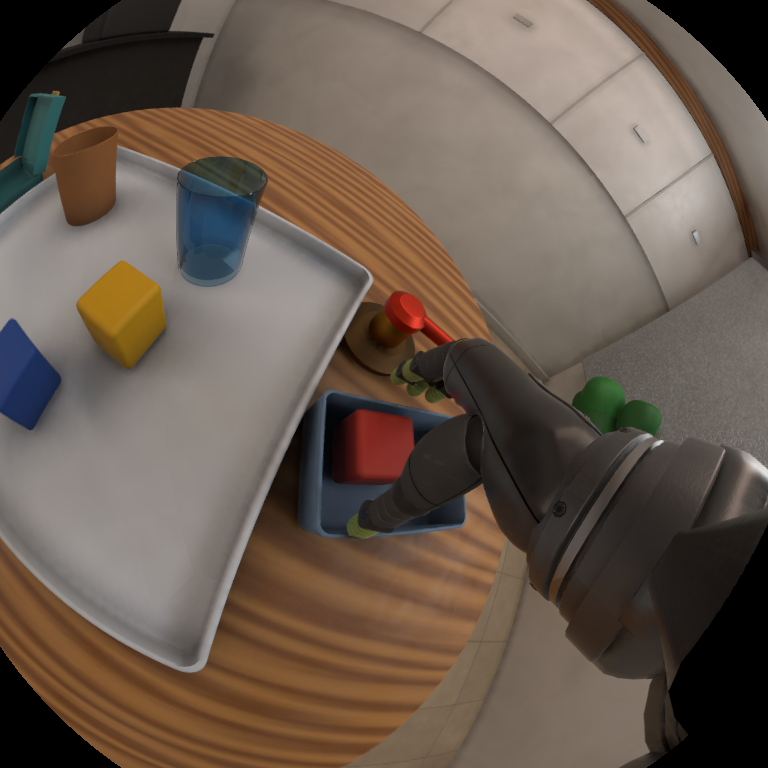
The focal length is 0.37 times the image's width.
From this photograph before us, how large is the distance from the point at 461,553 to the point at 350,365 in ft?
0.76

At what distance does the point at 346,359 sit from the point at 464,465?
19.8cm

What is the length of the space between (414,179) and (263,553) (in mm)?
1926

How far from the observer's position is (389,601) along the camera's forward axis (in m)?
0.19

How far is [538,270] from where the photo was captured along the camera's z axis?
158.9cm

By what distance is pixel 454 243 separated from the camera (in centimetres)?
169.3

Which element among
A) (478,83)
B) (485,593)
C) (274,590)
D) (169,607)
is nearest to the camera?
(169,607)

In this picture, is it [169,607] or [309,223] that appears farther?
[309,223]

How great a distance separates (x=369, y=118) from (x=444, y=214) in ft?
2.69

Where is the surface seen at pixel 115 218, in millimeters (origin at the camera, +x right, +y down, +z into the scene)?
(-288, -178, 162)

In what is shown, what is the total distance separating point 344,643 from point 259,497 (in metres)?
0.15

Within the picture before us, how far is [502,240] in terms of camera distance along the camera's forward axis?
5.071ft

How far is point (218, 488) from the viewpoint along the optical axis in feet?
0.51

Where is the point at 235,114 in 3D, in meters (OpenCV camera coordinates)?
(-0.338, -0.613, 0.359)

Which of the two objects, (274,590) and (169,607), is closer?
(169,607)

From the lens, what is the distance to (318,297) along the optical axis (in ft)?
0.86

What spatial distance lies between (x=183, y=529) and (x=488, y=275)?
2.04m

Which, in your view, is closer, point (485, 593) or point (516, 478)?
point (516, 478)

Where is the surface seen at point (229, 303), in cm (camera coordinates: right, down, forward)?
(-13.3, -6.9, 20.9)

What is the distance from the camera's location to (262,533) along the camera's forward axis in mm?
171

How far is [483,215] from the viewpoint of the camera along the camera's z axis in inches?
57.90

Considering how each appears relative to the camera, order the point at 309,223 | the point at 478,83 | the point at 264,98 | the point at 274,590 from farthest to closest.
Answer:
1. the point at 264,98
2. the point at 478,83
3. the point at 309,223
4. the point at 274,590

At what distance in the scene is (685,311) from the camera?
1002mm
